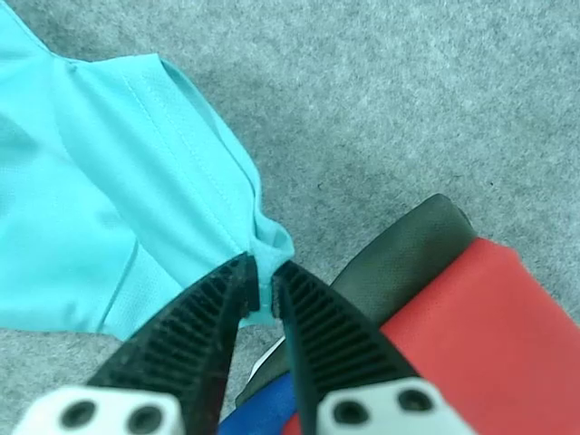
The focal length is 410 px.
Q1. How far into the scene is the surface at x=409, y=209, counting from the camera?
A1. The camera is 23.3 cm from the surface at x=409, y=209.

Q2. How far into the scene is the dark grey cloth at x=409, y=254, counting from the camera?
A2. The camera is 19.5 cm from the dark grey cloth at x=409, y=254.

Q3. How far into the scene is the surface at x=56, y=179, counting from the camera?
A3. The camera is 18.2 cm from the surface at x=56, y=179.

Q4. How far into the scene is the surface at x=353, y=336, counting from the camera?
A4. The camera is 9.5 cm from the surface at x=353, y=336.

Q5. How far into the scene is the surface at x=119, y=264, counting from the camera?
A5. The camera is 19.0 cm from the surface at x=119, y=264.

